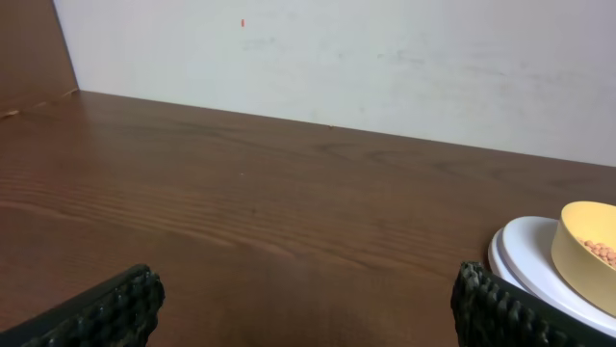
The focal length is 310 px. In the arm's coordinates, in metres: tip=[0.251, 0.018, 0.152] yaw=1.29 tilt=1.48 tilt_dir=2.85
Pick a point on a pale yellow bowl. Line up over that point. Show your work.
Pale yellow bowl: at (587, 223)
Going straight down, the gripper lands: below the picture
Error right in the picture ≈ 0.293 m
Error up in the picture ≈ 0.178 m
Picture right, in the arm's axes = (cos(yaw), sin(yaw)) = (cos(1.29), sin(1.29)) = (0.277, 0.961)
Picture up, in the arm's axes = (-sin(yaw), cos(yaw)) = (-0.961, 0.277)
Move = error right * picture right + error up * picture up = 0.293 * (0.277, 0.961) + 0.178 * (-0.961, 0.277) = (-0.090, 0.331) m
New position = tip + move = (0.251, 0.018) + (-0.090, 0.331) = (0.161, 0.349) m
Distance to move = sqrt((-0.090)^2 + 0.331^2) = 0.343 m
Lined up already (within 0.02 m)? 0.343 >= 0.02, so no
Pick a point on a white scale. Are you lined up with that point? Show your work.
White scale: at (521, 245)
Going straight down, the gripper lands: below the picture
Error right in the picture ≈ 0.230 m
Error up in the picture ≈ 0.167 m
Picture right, in the arm's axes = (cos(yaw), sin(yaw)) = (cos(1.29), sin(1.29)) = (0.277, 0.961)
Picture up, in the arm's axes = (-sin(yaw), cos(yaw)) = (-0.961, 0.277)
Move = error right * picture right + error up * picture up = 0.230 * (0.277, 0.961) + 0.167 * (-0.961, 0.277) = (-0.097, 0.267) m
New position = tip + move = (0.251, 0.018) + (-0.097, 0.267) = (0.154, 0.285) m
Distance to move = sqrt((-0.097)^2 + 0.267^2) = 0.284 m
Lined up (within 0.02 m)? 0.284 >= 0.02, so no
